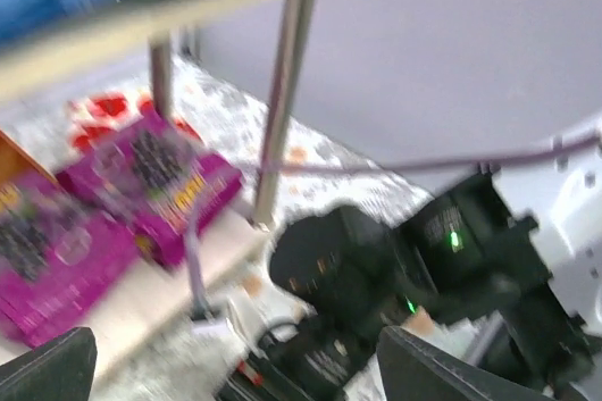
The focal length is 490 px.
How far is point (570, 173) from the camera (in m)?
0.28
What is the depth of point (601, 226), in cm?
29.3
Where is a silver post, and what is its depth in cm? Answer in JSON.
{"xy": [292, 26], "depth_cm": 38.7}
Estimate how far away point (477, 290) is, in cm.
30.3
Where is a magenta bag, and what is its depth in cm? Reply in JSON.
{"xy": [142, 176], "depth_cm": 50.4}
